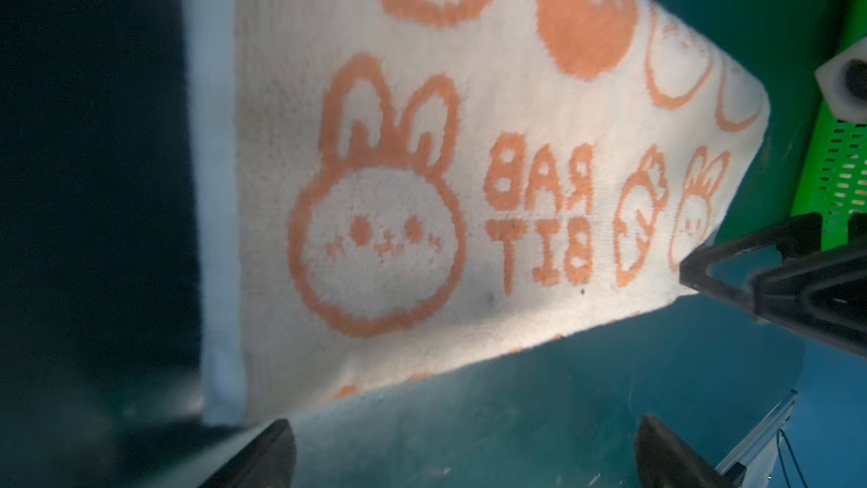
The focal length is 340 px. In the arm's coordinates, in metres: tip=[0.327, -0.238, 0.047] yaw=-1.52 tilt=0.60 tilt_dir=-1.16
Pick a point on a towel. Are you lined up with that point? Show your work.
Towel: pixel (475, 141)
Going straight down, the gripper lands at: (419, 360)
Error right in the image: about 0.019 m
Error up in the image: about 0.067 m
Image right, in the arm's axes = (cos(yaw), sin(yaw)) = (cos(-1.52), sin(-1.52)) = (0.051, -0.999)
Image up, in the arm's axes = (-sin(yaw), cos(yaw)) = (0.999, 0.051)
Move = error right * image right + error up * image up = 0.019 * (0.051, -0.999) + 0.067 * (0.999, 0.051) = (0.068, -0.016) m
Target = tip + move = (0.327, -0.238) + (0.068, -0.016) = (0.395, -0.254) m
Distance to move = sqrt(0.068^2 + (-0.016)^2) = 0.070 m
Lined up (within 0.02 m)? 0.070 >= 0.02, so no
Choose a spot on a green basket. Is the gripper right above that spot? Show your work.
Green basket: pixel (853, 179)
Going straight down, the gripper lands at: (419, 360)
Error right in the image: about 0.361 m
Error up in the image: about 0.032 m
Image right, in the arm's axes = (cos(yaw), sin(yaw)) = (cos(-1.52), sin(-1.52)) = (0.051, -0.999)
Image up, in the arm's axes = (-sin(yaw), cos(yaw)) = (0.999, 0.051)
Move = error right * image right + error up * image up = 0.361 * (0.051, -0.999) + 0.032 * (0.999, 0.051) = (0.050, -0.359) m
Target = tip + move = (0.327, -0.238) + (0.050, -0.359) = (0.377, -0.597) m
Distance to move = sqrt(0.050^2 + (-0.359)^2) = 0.362 m
Lined up (within 0.02 m)? 0.362 >= 0.02, so no
